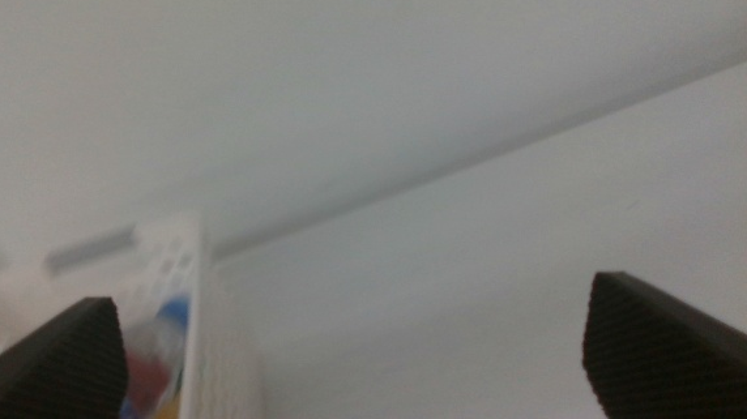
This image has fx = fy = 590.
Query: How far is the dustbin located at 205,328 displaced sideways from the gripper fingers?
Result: 3.2 inches to the left
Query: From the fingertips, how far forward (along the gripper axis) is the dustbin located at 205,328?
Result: about 8.4 inches
